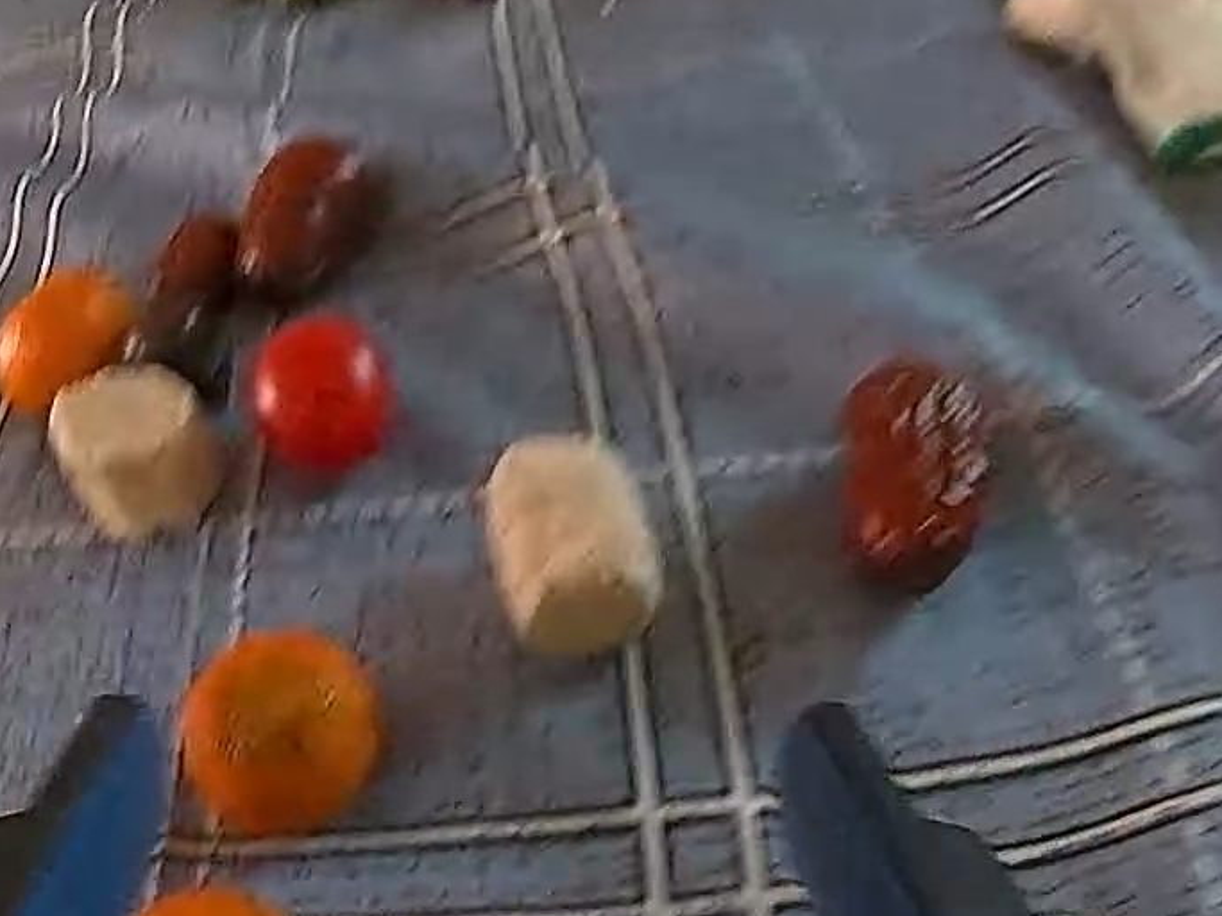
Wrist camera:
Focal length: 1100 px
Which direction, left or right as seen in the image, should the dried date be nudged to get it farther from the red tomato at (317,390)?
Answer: right
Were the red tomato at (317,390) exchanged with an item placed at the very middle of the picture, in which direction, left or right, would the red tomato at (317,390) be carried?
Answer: right
